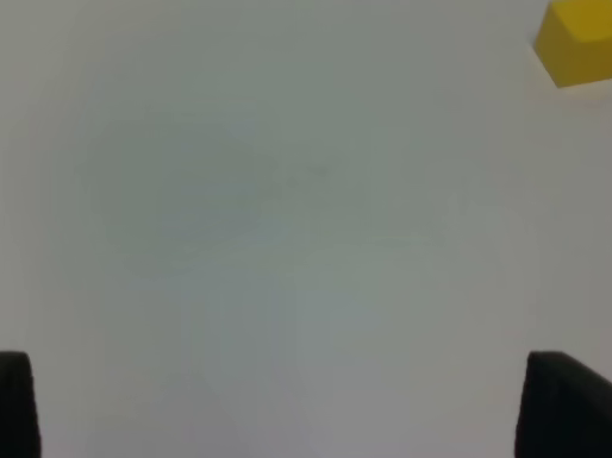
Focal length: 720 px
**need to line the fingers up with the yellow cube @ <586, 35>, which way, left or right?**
Right

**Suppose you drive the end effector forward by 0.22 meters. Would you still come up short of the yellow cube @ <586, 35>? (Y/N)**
Y

